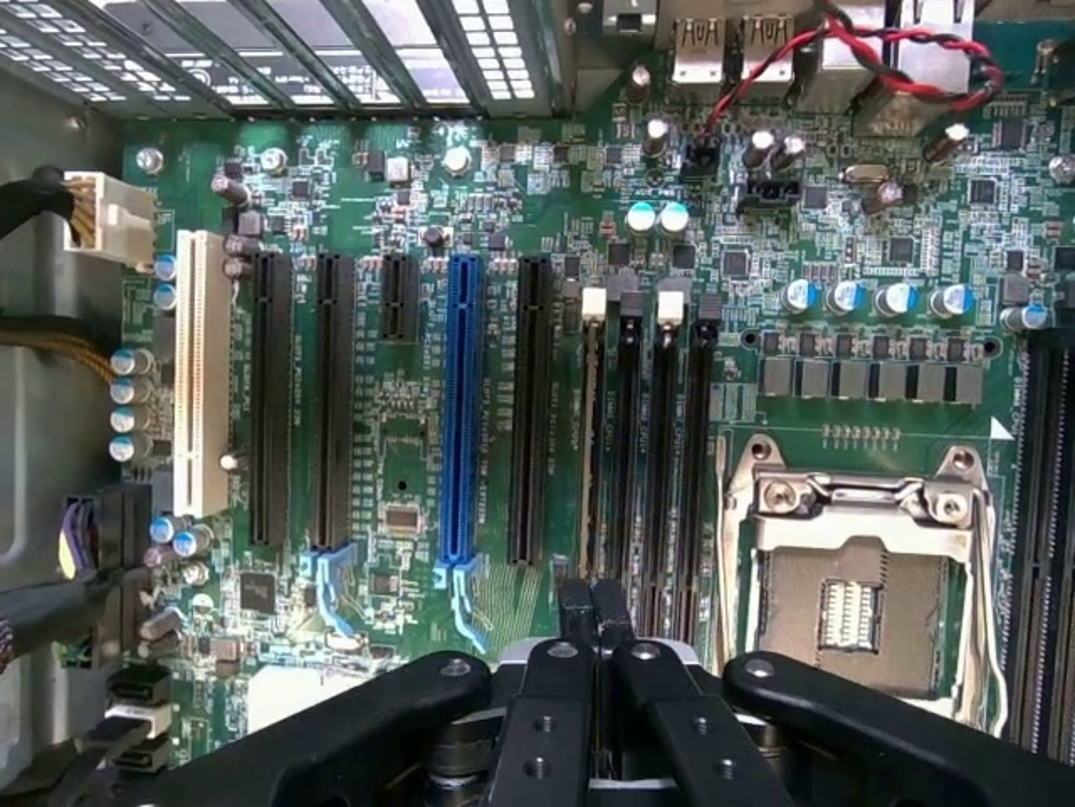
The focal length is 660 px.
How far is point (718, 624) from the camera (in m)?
0.194
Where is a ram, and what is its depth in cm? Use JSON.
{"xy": [592, 456], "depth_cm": 19.5}
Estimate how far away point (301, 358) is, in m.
0.206
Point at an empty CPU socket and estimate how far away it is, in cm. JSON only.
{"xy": [857, 607], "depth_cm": 18.9}
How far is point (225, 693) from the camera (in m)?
0.215
